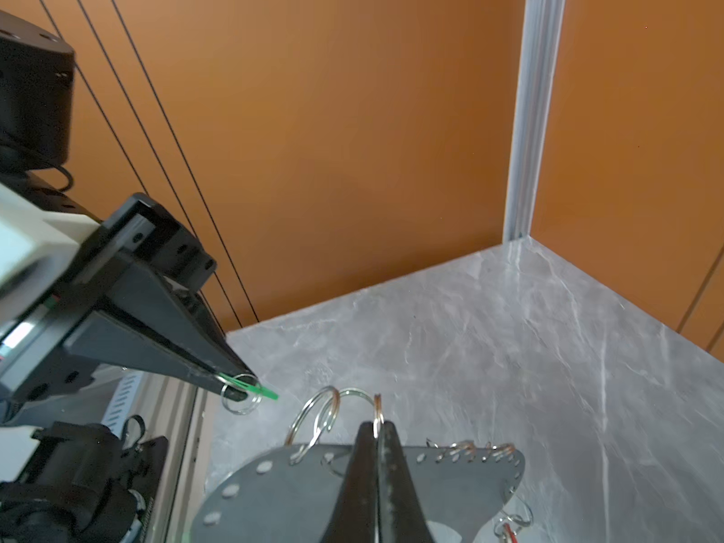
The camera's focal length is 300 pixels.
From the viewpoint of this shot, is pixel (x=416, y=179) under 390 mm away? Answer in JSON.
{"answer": false}
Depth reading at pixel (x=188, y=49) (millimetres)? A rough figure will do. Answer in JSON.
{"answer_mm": 422}
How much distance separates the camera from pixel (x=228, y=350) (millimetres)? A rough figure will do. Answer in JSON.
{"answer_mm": 186}
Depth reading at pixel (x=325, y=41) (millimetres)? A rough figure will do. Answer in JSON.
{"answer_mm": 453}
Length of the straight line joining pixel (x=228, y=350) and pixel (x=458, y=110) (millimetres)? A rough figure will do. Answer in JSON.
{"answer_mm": 556}
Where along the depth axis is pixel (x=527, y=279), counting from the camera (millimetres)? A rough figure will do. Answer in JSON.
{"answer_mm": 590}
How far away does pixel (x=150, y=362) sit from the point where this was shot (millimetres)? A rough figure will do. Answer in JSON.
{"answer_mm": 153}
